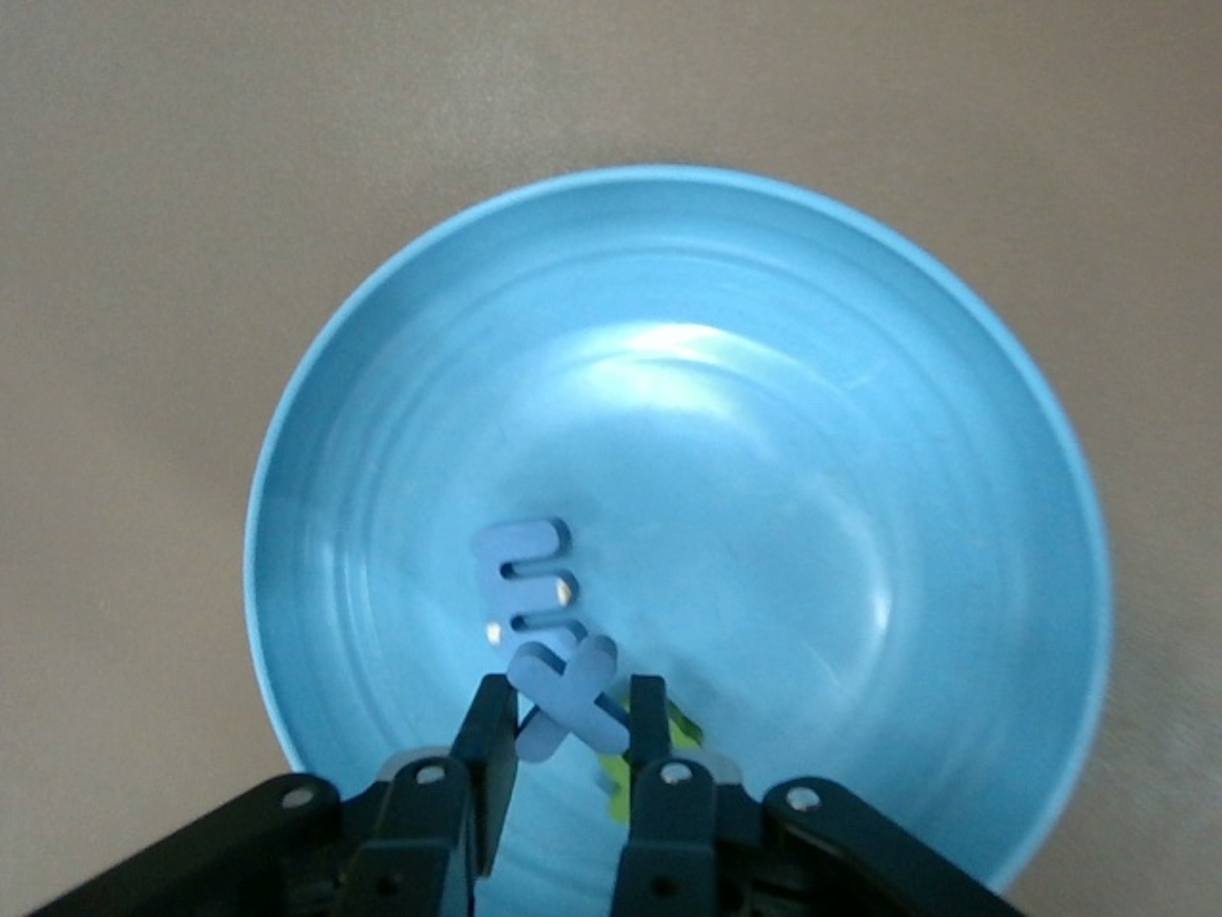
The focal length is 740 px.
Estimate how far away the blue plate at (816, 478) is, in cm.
16.4
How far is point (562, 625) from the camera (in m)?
0.187
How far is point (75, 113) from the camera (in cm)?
20.6
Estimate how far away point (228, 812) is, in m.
0.106
